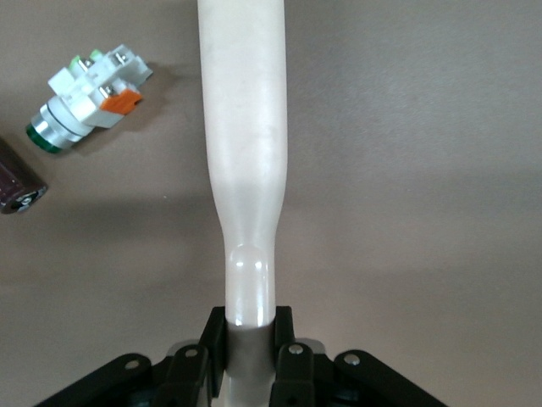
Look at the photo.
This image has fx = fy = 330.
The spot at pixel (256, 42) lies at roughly 13.9 cm from the camera.
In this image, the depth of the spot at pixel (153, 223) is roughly 22.6 cm.
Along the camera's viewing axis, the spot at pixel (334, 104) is 21.0 cm out.
